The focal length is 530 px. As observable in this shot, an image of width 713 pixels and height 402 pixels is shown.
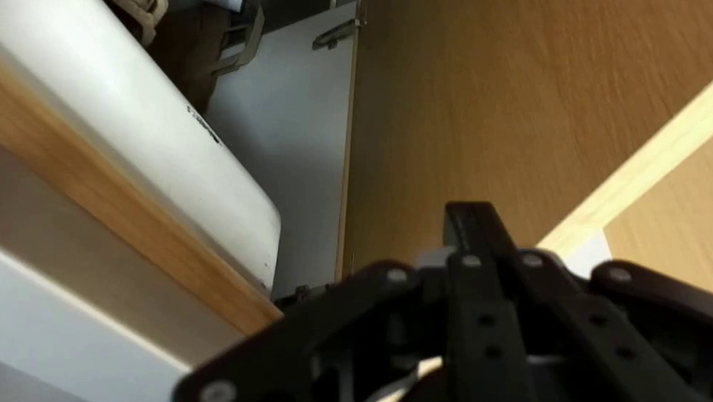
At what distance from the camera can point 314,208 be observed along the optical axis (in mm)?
632

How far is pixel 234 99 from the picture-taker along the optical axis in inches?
33.72

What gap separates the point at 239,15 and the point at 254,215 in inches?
24.83

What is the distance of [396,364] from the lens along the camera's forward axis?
124 mm

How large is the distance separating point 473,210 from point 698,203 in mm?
892

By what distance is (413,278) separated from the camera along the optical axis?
12.1cm

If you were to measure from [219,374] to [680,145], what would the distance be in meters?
0.177

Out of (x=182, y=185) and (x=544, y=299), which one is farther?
(x=182, y=185)

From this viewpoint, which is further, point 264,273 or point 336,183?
point 336,183

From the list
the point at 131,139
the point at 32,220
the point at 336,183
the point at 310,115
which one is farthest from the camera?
the point at 310,115

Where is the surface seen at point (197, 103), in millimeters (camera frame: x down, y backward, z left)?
(-159, -869, 259)

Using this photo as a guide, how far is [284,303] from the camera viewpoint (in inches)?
21.07

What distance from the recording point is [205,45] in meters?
0.941

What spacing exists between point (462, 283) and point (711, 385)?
2.01 inches

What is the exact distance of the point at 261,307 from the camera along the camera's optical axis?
0.364 m

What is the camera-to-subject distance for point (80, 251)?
0.800ft

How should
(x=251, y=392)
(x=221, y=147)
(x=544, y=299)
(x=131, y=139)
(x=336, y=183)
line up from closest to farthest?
(x=251, y=392)
(x=544, y=299)
(x=131, y=139)
(x=221, y=147)
(x=336, y=183)

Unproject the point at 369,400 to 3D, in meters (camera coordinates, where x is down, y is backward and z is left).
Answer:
(0.043, -0.116, -0.003)

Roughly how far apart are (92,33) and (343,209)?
1.074 ft

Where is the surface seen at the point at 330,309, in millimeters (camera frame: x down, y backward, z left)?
(22, -109, 5)

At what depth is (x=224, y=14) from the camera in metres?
0.985

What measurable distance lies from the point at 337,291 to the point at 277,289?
47.1 cm

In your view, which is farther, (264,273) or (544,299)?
(264,273)
